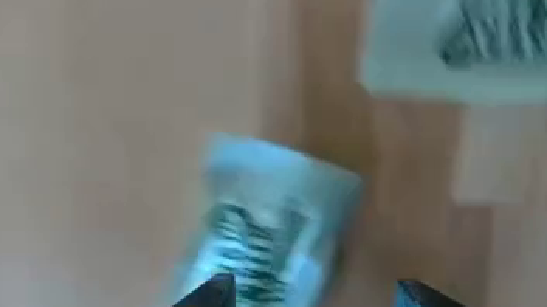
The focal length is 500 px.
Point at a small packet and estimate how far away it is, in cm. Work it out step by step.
Position in the image: (281, 194)
Opposite edges: (194, 247), (320, 292)
Size in the image = √((320 − 194)² + (292 − 247)²) = 134 px
True size ≈ 3.3 cm
Depth = focal length × true size ÷ size in the image = 500 × 3.3 ÷ 134 = 12.3 cm
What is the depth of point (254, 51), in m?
0.112
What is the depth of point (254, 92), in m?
0.114
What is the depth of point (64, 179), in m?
0.121
